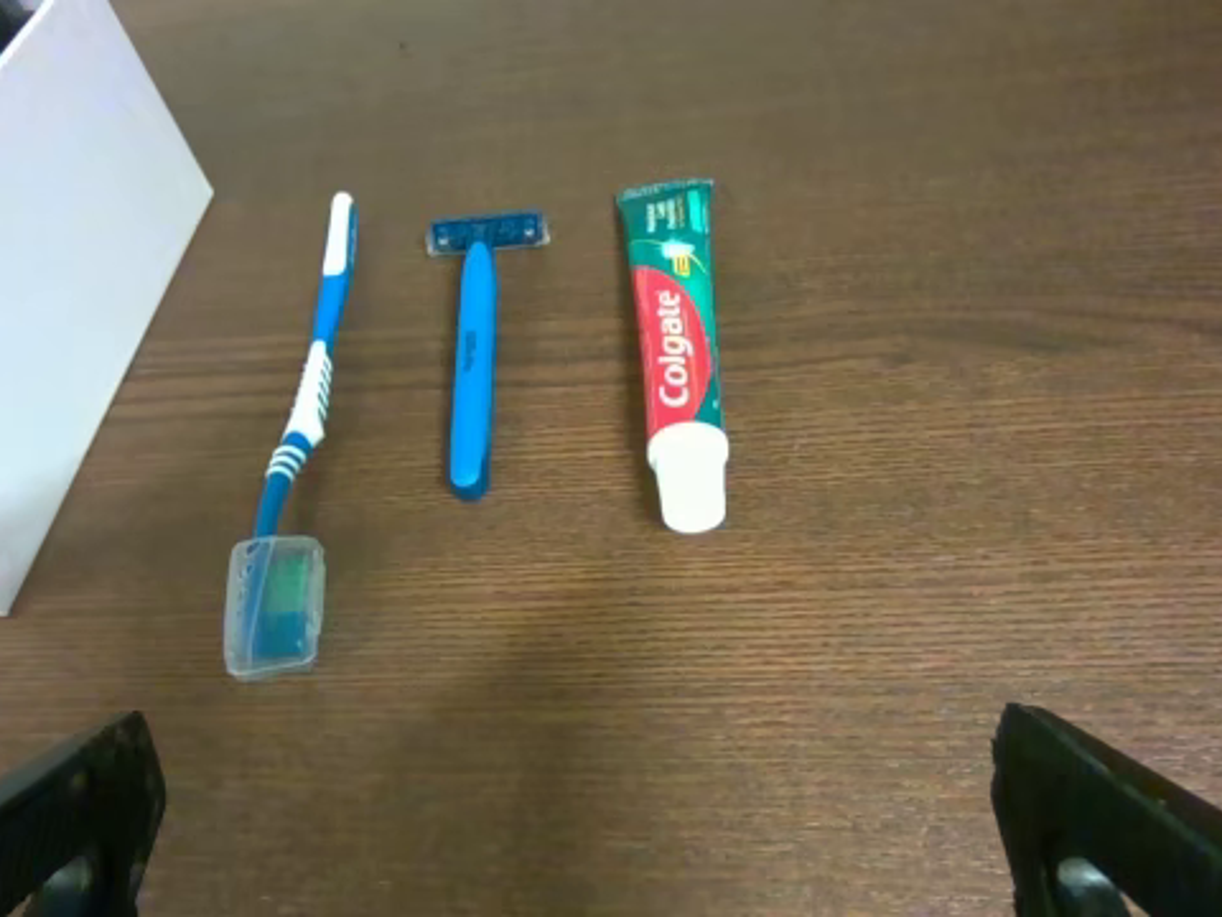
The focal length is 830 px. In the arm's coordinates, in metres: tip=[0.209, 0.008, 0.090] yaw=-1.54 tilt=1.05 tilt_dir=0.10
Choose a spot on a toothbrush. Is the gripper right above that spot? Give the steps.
Toothbrush: pixel (304, 429)
Going straight down, the gripper lands at: (613, 892)
Gap right in the image ≈ -0.088 m
Gap up in the image ≈ 0.123 m
Image right, in the arm's axes = (cos(yaw), sin(yaw)) = (cos(-1.54), sin(-1.54)) = (0.031, -1.000)
Image up, in the arm's axes = (-sin(yaw), cos(yaw)) = (1.000, 0.031)
Move = gap right × image right + gap up × image up = -0.088 × (0.031, -1.000) + 0.123 × (1.000, 0.031) = (0.120, 0.092) m
Goal = tip + move = (0.209, 0.008) + (0.120, 0.092) = (0.329, 0.100) m
Distance to move = √(0.120² + 0.092²) = 0.151 m
Lined up (within 0.02 m)? 0.151 ≥ 0.02, so no
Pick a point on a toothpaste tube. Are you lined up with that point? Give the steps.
Toothpaste tube: pixel (660, 212)
Going straight down, the gripper lands at: (613, 892)
Gap right in the image ≈ 0.023 m
Gap up in the image ≈ 0.205 m
Image right, in the arm's axes = (cos(yaw), sin(yaw)) = (cos(-1.54), sin(-1.54)) = (0.031, -1.000)
Image up, in the arm's axes = (-sin(yaw), cos(yaw)) = (1.000, 0.031)
Move = gap right × image right + gap up × image up = 0.023 × (0.031, -1.000) + 0.205 × (1.000, 0.031) = (0.206, -0.017) m
Goal = tip + move = (0.209, 0.008) + (0.206, -0.017) = (0.415, -0.009) m
Distance to move = √(0.206² + (-0.017)²) = 0.207 m
Lined up (within 0.02 m)? 0.207 ≥ 0.02, so no
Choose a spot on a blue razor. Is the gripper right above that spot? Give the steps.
Blue razor: pixel (469, 238)
Going straight down, the gripper lands at: (613, 892)
Gap right in the image ≈ -0.046 m
Gap up in the image ≈ 0.211 m
Image right, in the arm's axes = (cos(yaw), sin(yaw)) = (cos(-1.54), sin(-1.54)) = (0.031, -1.000)
Image up, in the arm's axes = (-sin(yaw), cos(yaw)) = (1.000, 0.031)
Move = gap right × image right + gap up × image up = -0.046 × (0.031, -1.000) + 0.211 × (1.000, 0.031) = (0.210, 0.053) m
Goal = tip + move = (0.209, 0.008) + (0.210, 0.053) = (0.419, 0.061) m
Distance to move = √(0.210² + 0.053²) = 0.217 m
Lined up (within 0.02 m)? 0.217 ≥ 0.02, so no
